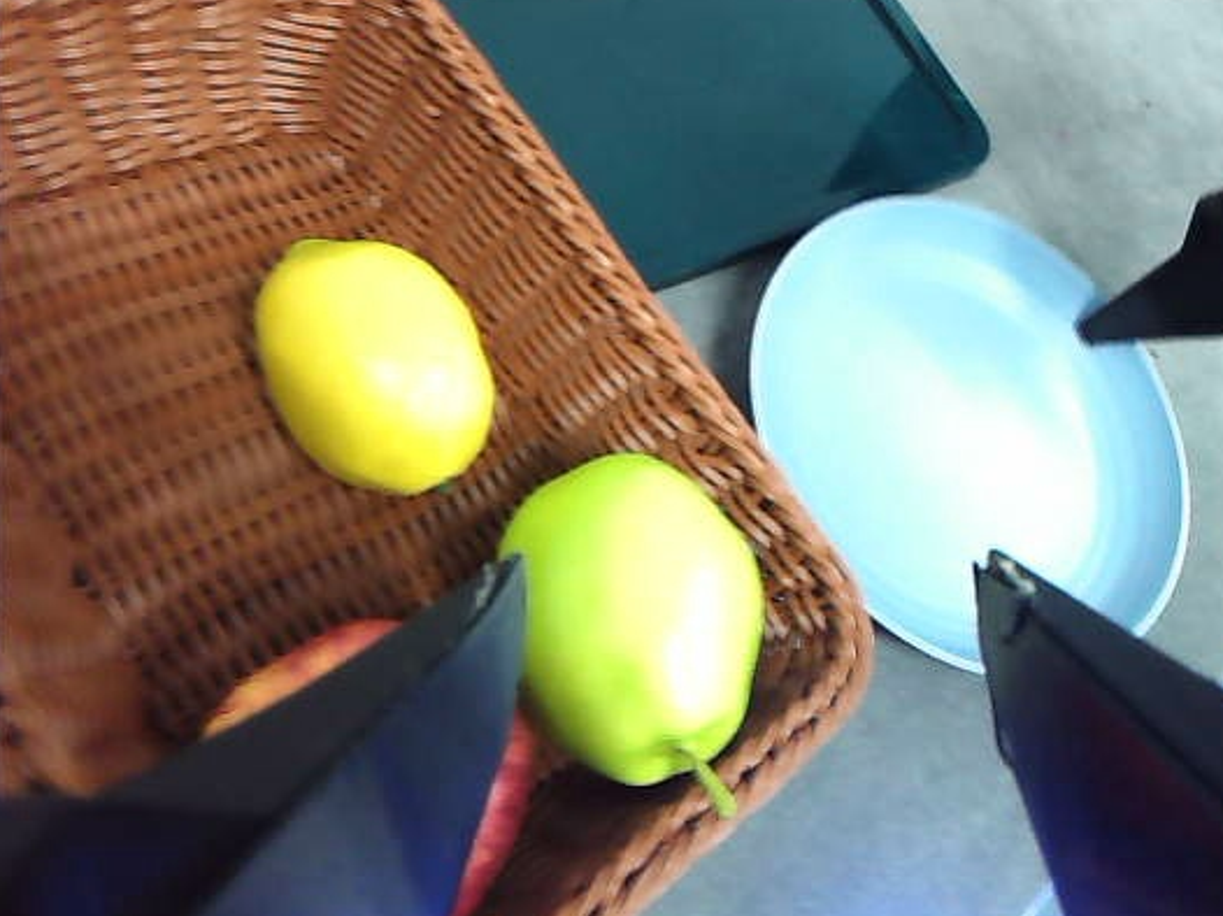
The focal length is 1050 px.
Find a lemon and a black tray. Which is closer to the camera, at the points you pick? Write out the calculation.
Lemon: at (375, 366), depth ≈ 28.1 cm
Black tray: at (691, 73), depth ≈ 46.9 cm
Compare the depths: 28.1 < 46.9
Answer: lemon
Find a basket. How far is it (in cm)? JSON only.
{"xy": [154, 73], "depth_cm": 32.5}
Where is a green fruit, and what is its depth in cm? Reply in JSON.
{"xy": [638, 612], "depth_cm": 25.8}
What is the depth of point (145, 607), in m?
0.280
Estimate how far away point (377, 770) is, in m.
0.083
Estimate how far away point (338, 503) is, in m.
0.313
